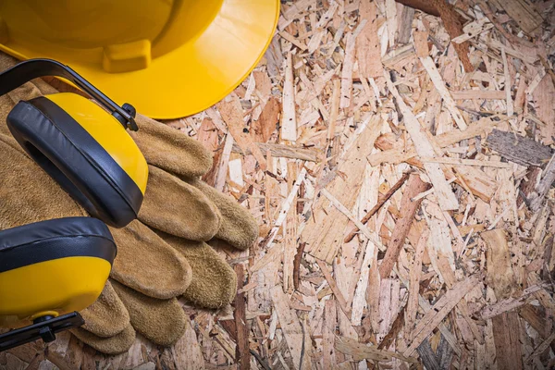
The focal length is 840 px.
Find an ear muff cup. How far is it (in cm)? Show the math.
Location: (75, 161)
Opposite edges: (17, 104), (134, 218)
Size in the image = sqrt((134 - 17)**2 + (218 - 104)**2) = 163 px
True size ~ 9.4 cm
Distance from the camera = focal length * true size / size in the image = 840 * 9.4 / 163 = 48.4 cm
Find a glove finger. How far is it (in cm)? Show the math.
Location: (149, 263)
Opposite edges: (110, 230), (182, 291)
Size in the image = sqrt((182 - 110)**2 + (291 - 230)**2) = 94 px
True size ~ 6.6 cm
Distance from the camera = focal length * true size / size in the image = 840 * 6.6 / 94 = 59.0 cm
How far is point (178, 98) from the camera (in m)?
0.645
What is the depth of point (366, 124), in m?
0.666
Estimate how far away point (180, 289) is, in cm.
57.2
